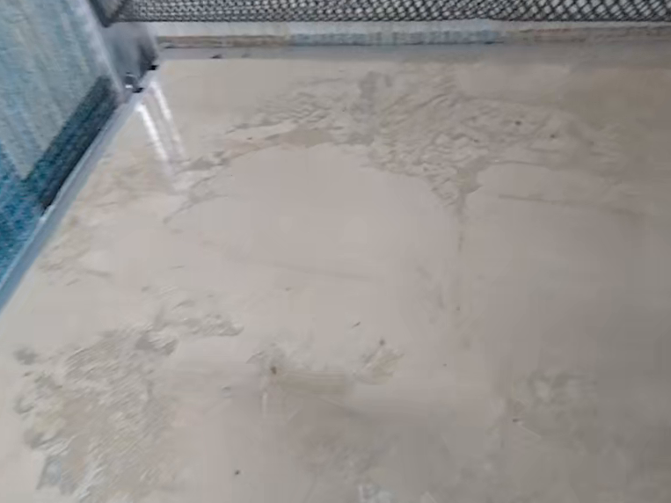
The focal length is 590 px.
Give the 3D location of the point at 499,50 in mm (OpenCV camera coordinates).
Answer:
(100, -120, 427)

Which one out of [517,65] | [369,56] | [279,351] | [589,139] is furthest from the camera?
[369,56]

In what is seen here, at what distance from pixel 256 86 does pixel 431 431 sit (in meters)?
0.281

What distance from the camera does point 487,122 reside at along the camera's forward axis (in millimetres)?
384

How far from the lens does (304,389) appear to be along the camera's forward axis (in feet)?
0.924

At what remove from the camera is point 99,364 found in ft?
0.999

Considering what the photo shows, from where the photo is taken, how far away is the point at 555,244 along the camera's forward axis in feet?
1.048

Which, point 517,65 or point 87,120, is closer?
point 517,65

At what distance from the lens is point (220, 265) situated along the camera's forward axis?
34.0 cm

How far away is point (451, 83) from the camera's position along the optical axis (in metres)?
0.413

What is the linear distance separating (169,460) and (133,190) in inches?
7.59

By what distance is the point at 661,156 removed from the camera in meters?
0.347

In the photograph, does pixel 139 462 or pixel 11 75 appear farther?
pixel 11 75

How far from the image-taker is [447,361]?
28.3 centimetres

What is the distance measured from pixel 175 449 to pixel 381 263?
0.140 m

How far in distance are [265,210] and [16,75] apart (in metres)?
0.230

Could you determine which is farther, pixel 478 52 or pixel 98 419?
pixel 478 52

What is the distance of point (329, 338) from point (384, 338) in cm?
2.7

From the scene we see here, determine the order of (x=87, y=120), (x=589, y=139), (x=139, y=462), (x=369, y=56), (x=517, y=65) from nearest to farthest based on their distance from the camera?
(x=139, y=462) < (x=589, y=139) < (x=517, y=65) < (x=369, y=56) < (x=87, y=120)

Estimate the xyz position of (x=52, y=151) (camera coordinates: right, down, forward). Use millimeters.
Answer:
(-237, -78, 468)

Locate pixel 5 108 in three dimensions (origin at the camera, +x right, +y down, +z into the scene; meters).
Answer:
(-0.247, -0.100, 0.416)

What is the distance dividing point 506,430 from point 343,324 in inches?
3.48

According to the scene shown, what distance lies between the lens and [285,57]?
1.527 ft
